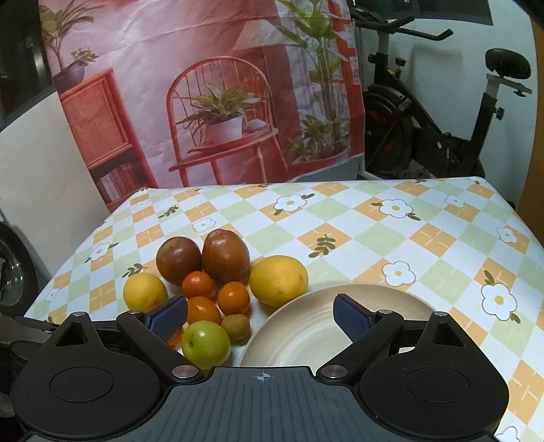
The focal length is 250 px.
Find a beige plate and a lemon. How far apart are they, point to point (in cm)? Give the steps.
Beige plate: at (301, 333), depth ≈ 23.2 cm
Lemon: at (278, 278), depth ≈ 24.5 cm
Offset across the image ≈ 5.8 cm
Depth offset = 24.5 - 23.2 = 1.3 cm
Distance = √(offset across the image² + depth offset²) = √(5.8² + 1.3²) = 5.9 cm
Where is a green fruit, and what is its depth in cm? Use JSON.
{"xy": [235, 324], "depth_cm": 24.2}
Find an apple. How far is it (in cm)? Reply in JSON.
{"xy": [204, 341], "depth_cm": 21.1}
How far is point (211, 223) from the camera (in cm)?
44.3
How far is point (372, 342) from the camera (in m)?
0.069
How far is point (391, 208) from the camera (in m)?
0.367
